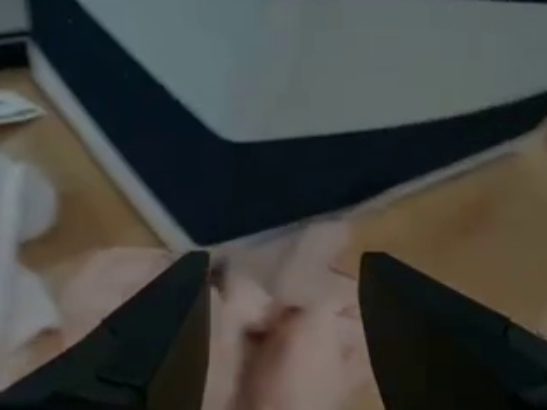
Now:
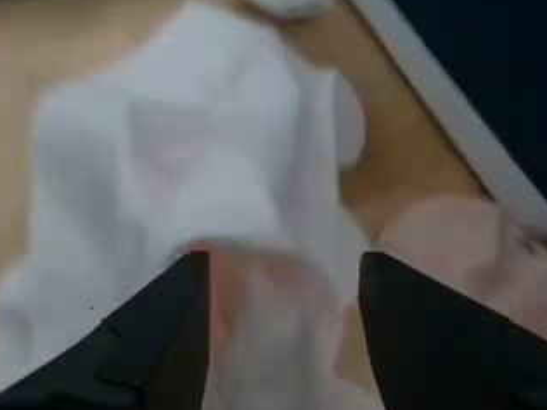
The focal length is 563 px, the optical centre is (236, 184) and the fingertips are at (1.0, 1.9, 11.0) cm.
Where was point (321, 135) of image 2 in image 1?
[0, 210]
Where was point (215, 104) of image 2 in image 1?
out of view
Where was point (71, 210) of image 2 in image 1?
out of view
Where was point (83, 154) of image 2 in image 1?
out of view
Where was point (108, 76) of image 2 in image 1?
out of view
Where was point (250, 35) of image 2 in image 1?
out of view
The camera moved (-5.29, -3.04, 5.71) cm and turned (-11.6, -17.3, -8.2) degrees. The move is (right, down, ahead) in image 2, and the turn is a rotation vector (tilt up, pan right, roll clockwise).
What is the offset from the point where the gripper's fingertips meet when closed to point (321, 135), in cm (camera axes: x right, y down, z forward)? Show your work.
Same point in image 1: (0, 210)
Lens distortion: small
Without the rotation = (0, 210) rotated by (11.6, 17.3, 8.2) degrees = (187, 77)
Disparity in x = 187 − 321 = -134 px
Pixels from centre = 187 − 236 = -49 px
Depth = (focal length × move right − pixels from centre × move ahead) ÷ disparity = (563 × (-5.29) − (-49) × 5.71) ÷ (-134) = (-2978.27 − (-279.79)) ÷ (-134) = -2698.48 ÷ (-134) = 20.1 cm
Right of the camera = (x − centre x) × depth ÷ focal length = (321 − 236) × 20.1 ÷ 563 = 3.0 cm
Down from the camera = (y − centre y) × depth ÷ focal length = (135 − 184) × 20.1 ÷ 563 = -1.7 cm
Offset = (right, down, depth) − fingertips = (3.0, -1.7, 20.1) − (1.0, 1.9, 11.0) = (2.0, -3.6, 9.1) cm
Would the fingertips close on that exact spot? no
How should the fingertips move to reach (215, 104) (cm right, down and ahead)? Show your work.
Same point in image 1: out of view, so can't triangulate
Depth ≈ 19.3 cm
Right of the camera = (x − centre x) × depth ÷ focal length = (215 − 236) × 19.3 ÷ 563 = -0.7 cm
Down from the camera = (y − centre y) × depth ÷ focal length = (104 − 184) × 19.3 ÷ 563 = -2.7 cm
Offset = (right, down, depth) − fingertips = (-0.7, -2.7, 19.3) − (1.0, 1.9, 11.0) = (-1.7, -4.6, 8.3) cm
Would the fingertips close on that exact spot? no
